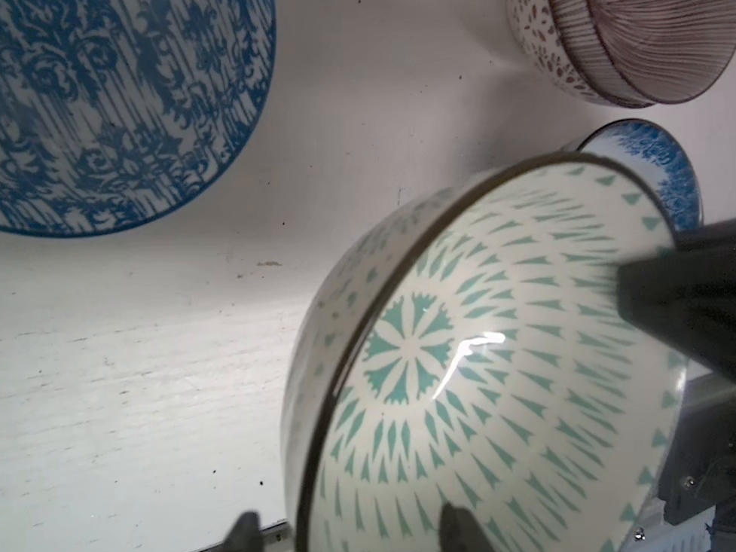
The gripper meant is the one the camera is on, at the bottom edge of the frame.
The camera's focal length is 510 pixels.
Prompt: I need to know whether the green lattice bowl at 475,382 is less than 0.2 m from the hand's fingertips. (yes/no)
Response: Yes

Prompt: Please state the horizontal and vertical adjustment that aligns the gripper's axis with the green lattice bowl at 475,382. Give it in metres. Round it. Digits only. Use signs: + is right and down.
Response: [0.04, 0.02]

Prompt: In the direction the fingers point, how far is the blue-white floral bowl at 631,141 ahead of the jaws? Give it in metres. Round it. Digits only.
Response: 0.18

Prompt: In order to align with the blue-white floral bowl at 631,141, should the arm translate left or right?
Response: right

